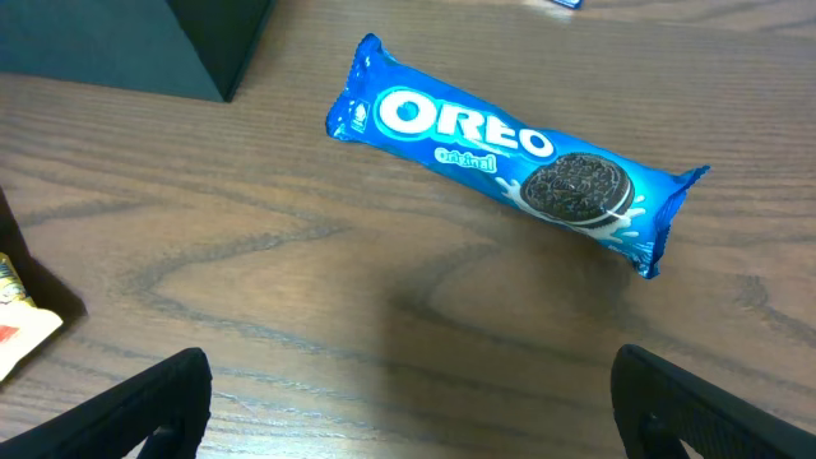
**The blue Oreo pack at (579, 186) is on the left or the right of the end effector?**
Right.

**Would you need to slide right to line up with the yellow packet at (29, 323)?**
Nope.

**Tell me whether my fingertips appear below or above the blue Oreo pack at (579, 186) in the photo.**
Below.

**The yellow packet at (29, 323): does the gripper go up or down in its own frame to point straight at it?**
Down.

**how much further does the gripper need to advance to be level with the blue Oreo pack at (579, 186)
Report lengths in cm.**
~10.6cm.

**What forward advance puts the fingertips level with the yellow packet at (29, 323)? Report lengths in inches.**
~3.1in.

